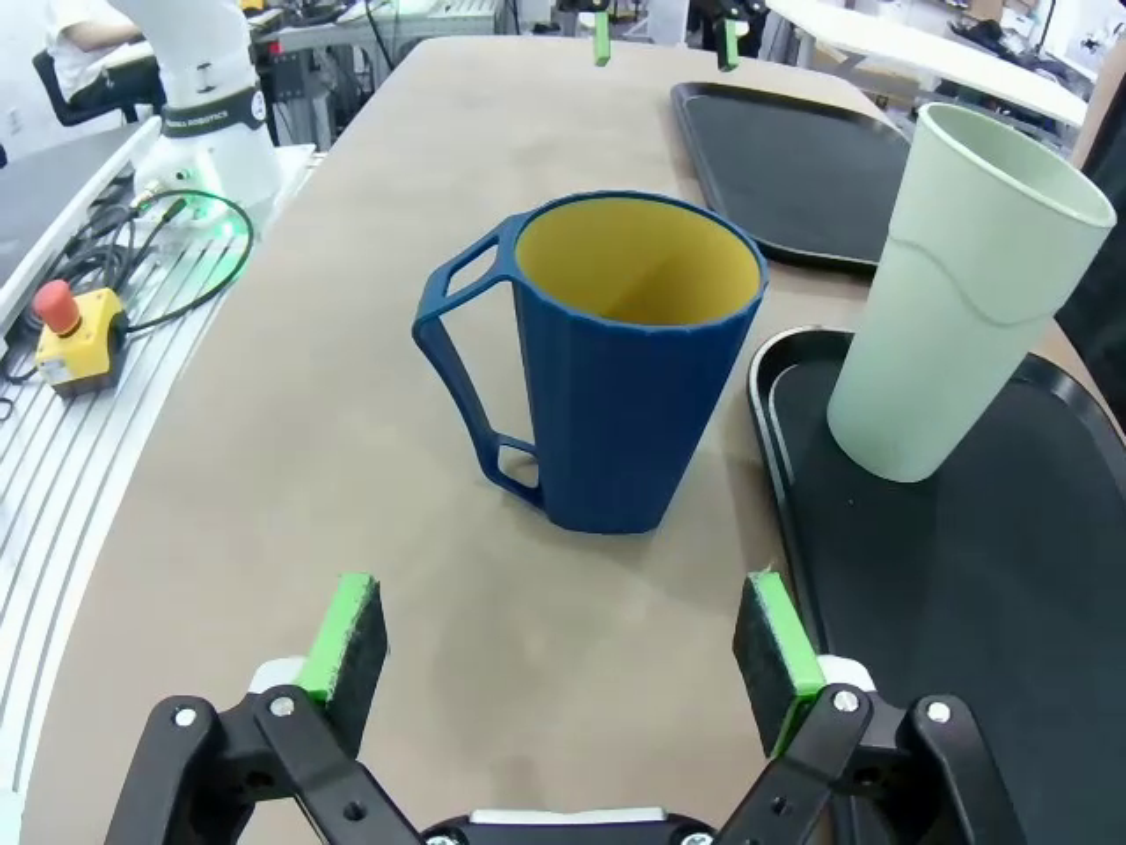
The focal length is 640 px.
If you tore the picture into two strips with a vertical tear separating the red emergency-stop button seen at 57,307 from the dark-blue mug, which strip would the dark-blue mug be on, the left or right strip?
A) right
B) left
A
With zero at the image's left edge, would a horizontal ruler reading at the handle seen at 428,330 exceed one at the dark-blue mug?
A) yes
B) no
B
If a pointer moved straight across the picture from left to right, would it pass the handle before the red emergency-stop button seen at 57,307?
A) yes
B) no
B
